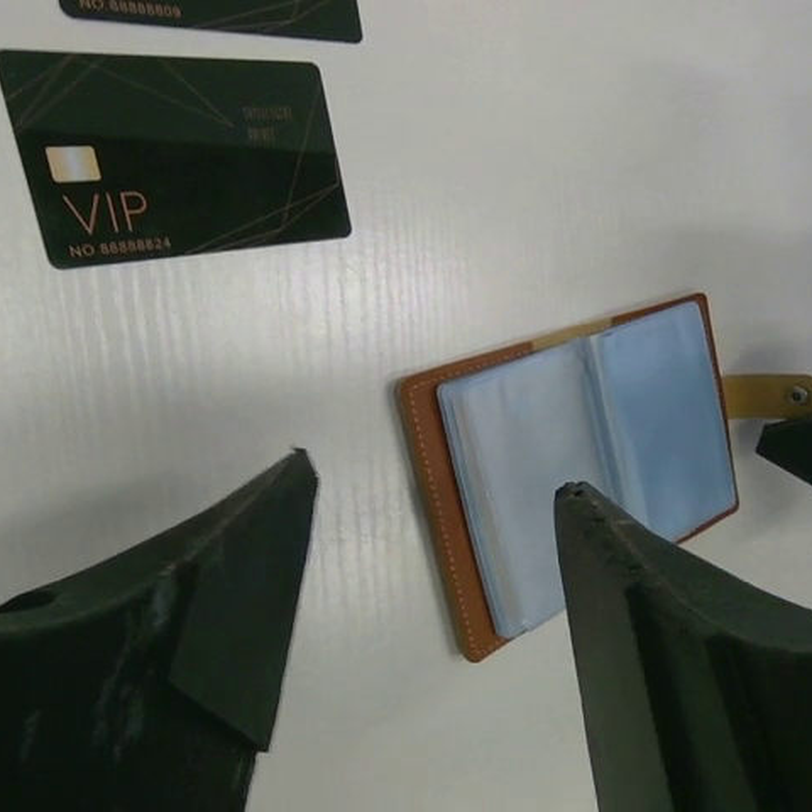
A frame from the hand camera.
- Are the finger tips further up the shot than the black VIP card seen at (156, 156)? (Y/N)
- N.
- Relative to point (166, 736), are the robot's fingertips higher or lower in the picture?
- Higher.
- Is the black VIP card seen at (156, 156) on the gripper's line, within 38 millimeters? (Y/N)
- N.
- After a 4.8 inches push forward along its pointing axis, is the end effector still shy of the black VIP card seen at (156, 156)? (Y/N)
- N.
